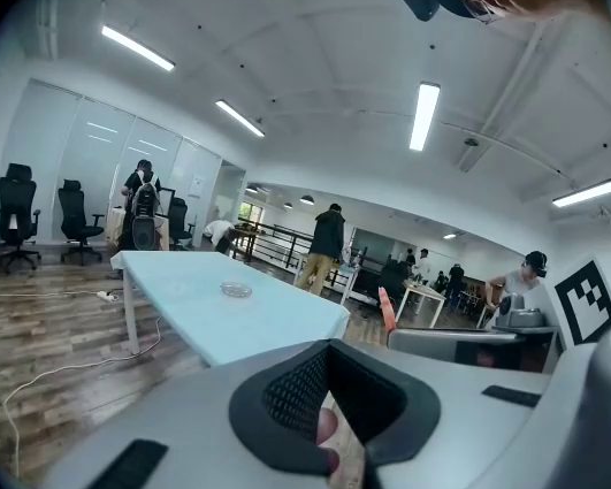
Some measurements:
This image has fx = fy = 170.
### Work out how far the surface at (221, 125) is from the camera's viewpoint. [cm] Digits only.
347.4

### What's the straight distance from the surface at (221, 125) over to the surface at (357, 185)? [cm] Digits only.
337.7

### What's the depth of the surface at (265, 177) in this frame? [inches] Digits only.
175.7

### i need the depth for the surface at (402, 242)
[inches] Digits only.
176.9

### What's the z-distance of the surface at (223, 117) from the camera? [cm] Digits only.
343.2

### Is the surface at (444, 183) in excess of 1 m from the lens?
yep

